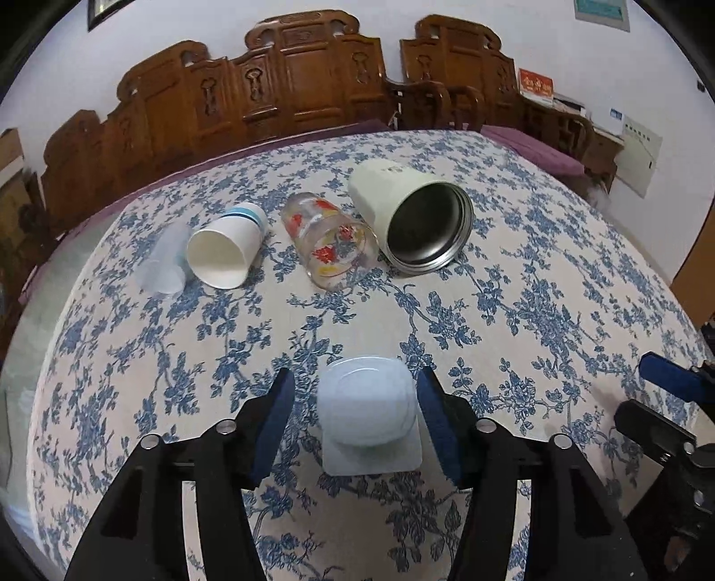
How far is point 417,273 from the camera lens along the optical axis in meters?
0.25

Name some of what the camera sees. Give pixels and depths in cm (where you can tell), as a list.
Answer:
- white paper cup (225, 253): 23.8 cm
- white plastic cup (366, 407): 11.8 cm
- clear plastic cup (163, 264)
- flower-printed glass (330, 242)
- cream steel-lined mug (413, 215): 25.1 cm

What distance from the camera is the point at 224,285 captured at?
26.0 cm

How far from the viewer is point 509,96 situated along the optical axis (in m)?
1.04

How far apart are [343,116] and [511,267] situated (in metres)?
1.16

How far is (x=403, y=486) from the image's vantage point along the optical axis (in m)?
0.14

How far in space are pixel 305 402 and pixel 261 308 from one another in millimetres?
102

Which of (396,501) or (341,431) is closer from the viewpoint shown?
(341,431)

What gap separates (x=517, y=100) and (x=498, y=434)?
1781mm

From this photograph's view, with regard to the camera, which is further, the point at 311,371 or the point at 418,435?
the point at 311,371

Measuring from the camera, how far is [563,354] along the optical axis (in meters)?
0.19

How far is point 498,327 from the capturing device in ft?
0.69

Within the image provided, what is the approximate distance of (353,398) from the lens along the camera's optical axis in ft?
0.40

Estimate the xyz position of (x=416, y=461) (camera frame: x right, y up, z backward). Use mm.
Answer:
(37, -100, -150)

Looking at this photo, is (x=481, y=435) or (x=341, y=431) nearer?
(x=481, y=435)

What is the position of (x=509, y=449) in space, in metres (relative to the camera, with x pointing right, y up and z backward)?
(0.045, -0.043, -0.063)

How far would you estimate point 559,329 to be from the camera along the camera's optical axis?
0.20 metres

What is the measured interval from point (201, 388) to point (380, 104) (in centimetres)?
133.6
